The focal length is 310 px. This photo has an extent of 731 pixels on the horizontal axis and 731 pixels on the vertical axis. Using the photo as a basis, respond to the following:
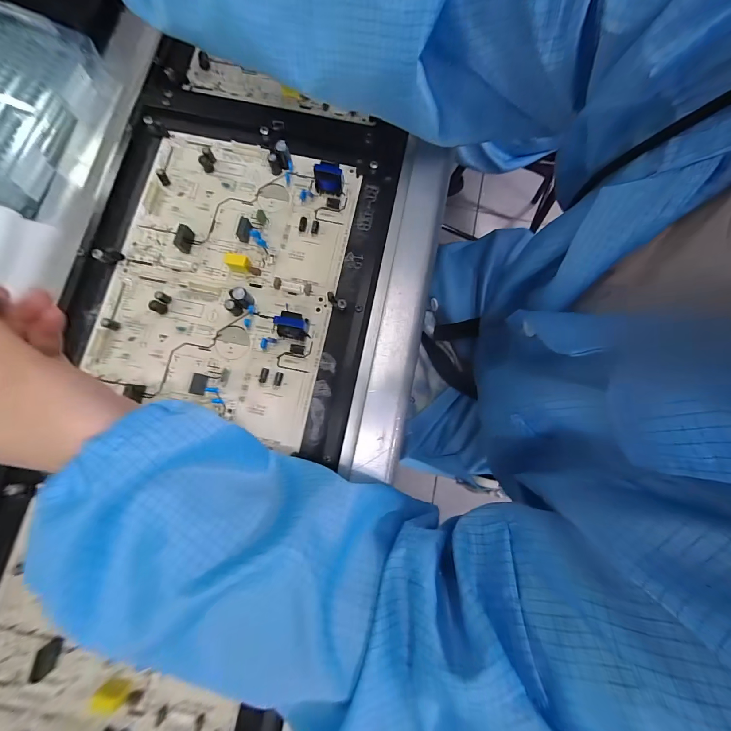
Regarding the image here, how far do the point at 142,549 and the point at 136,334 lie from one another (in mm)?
201

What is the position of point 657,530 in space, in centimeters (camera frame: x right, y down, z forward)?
(12.2, 6.9, 12.9)

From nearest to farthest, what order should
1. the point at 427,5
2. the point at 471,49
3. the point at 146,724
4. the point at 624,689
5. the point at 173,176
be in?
the point at 624,689 → the point at 427,5 → the point at 471,49 → the point at 146,724 → the point at 173,176

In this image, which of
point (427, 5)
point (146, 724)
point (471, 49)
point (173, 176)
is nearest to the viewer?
point (427, 5)

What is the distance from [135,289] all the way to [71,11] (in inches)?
9.52

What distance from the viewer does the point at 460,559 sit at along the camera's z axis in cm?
18.5

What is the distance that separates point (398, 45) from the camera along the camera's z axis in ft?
0.630

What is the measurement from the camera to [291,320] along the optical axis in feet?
0.841

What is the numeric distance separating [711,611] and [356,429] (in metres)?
0.200

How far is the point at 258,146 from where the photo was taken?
0.985ft

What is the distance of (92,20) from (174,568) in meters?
0.457

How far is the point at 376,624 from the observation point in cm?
17.5

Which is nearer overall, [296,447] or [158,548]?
[158,548]

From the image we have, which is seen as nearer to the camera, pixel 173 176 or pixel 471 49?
pixel 471 49

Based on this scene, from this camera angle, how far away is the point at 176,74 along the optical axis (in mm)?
305

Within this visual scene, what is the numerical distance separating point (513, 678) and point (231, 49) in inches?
17.20

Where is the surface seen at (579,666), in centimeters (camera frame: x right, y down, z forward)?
(9.6, 13.5, 13.8)

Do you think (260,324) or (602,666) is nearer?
(602,666)

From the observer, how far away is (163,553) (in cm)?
14.2

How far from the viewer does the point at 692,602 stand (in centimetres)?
11.1

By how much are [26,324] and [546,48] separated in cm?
33.8

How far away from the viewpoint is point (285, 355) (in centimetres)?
27.4

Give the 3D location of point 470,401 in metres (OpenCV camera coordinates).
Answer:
(0.135, 0.046, 0.395)
